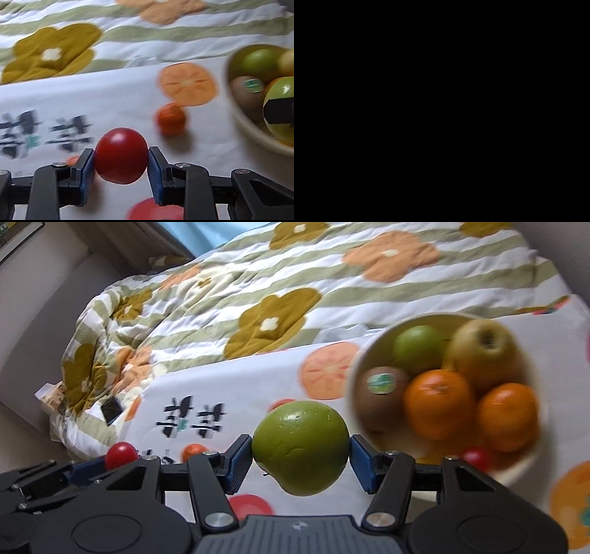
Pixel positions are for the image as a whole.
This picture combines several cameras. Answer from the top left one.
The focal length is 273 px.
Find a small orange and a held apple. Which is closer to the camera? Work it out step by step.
Small orange: pixel (171, 119), depth ≈ 29.7 cm
Held apple: pixel (287, 88), depth ≈ 27.0 cm
Comparison: 27.0 < 29.7
Closer: held apple
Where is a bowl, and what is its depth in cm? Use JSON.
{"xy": [254, 136], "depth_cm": 28.0}
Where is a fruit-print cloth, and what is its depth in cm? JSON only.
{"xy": [61, 103], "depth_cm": 34.8}
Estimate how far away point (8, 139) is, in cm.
30.8
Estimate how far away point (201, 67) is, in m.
0.388
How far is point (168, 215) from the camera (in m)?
0.247
